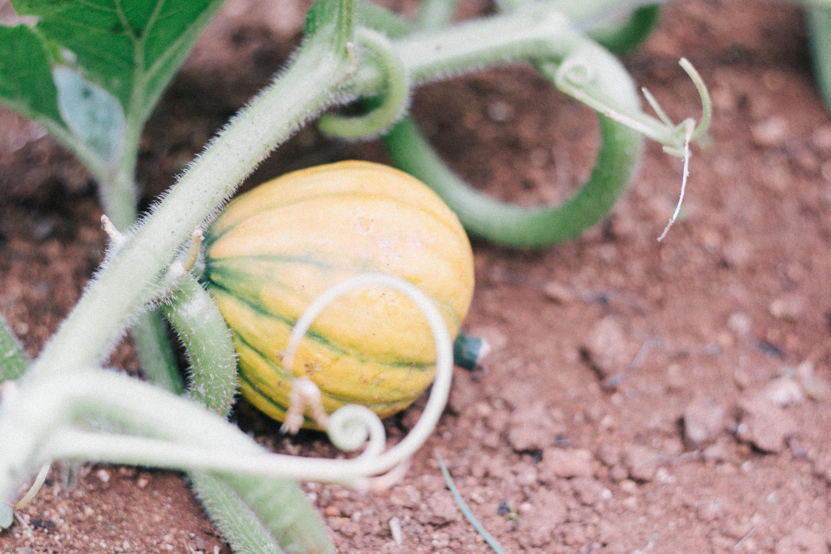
* **the young melon fruit distance to camera (cm):** 35.8
* **distance from camera to the white curling tendril seen at 202,427 (cm):** 28.6
* **farther from viewpoint point 374,360 vs the green vine loop seen at 511,215:** green vine loop seen at 511,215
* **point 555,321 z-depth (cm):** 45.6
* **depth of point 55,165 (cm):** 47.9
* **dist the white curling tendril seen at 202,427 to the young melon fruit seen at 323,256 (cm):** 8.7
* **the green vine loop seen at 511,215 to point 746,77 dist (cm):** 16.4
* **range to point 746,77 (cm):** 55.0
